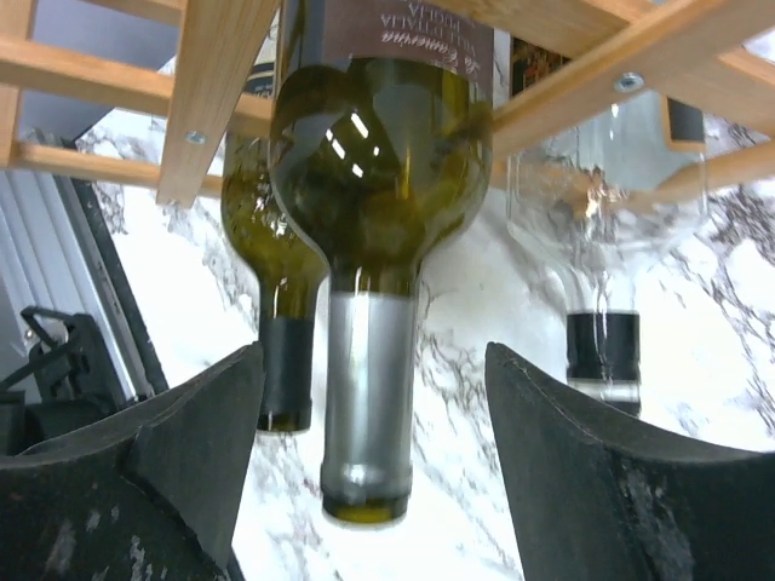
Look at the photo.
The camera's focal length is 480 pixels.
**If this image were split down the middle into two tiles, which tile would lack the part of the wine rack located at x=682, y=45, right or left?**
left

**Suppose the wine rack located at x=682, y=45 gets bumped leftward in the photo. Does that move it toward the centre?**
yes

